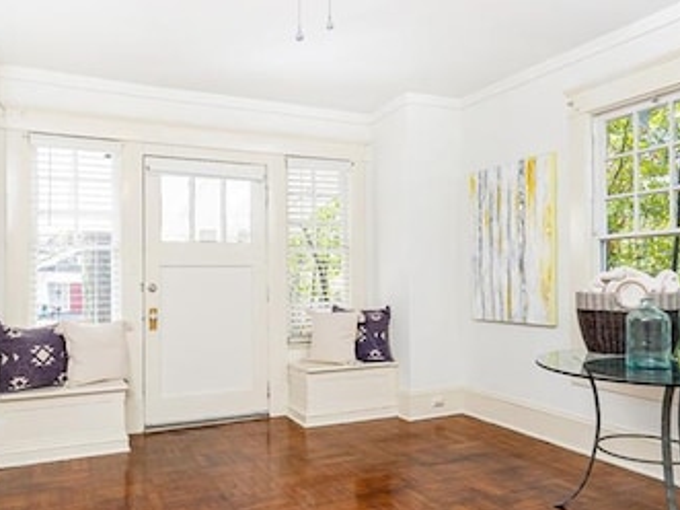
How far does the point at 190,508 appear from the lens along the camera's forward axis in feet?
10.2

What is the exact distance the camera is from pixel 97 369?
424 cm

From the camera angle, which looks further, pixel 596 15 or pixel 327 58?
pixel 327 58

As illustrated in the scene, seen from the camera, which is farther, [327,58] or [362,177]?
[362,177]

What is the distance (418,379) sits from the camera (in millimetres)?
4965

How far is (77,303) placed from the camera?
179 inches

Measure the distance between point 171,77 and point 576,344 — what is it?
3.47m

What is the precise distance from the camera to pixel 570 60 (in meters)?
4.05

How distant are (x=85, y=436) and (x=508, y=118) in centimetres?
381

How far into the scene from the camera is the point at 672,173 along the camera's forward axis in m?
3.48

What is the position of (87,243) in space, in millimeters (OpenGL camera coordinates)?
(-1880, 82, -4622)

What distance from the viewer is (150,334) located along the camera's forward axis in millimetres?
4754

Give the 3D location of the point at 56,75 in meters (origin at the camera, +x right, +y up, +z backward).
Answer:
(-2.05, 1.31, -4.54)

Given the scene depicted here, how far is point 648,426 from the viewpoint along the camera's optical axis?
3.50 metres

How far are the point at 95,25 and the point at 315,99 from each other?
1.93m

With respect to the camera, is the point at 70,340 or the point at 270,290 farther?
the point at 270,290

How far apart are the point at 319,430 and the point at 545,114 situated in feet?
9.46

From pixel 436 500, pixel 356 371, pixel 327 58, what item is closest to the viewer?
pixel 436 500

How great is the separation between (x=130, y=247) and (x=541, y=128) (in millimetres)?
3190

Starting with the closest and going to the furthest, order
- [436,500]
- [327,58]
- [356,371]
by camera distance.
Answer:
[436,500] → [327,58] → [356,371]

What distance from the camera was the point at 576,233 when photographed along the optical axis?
399 centimetres

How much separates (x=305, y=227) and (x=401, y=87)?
57.0 inches

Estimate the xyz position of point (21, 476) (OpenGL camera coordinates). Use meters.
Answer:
(-1.91, -1.33, -3.71)
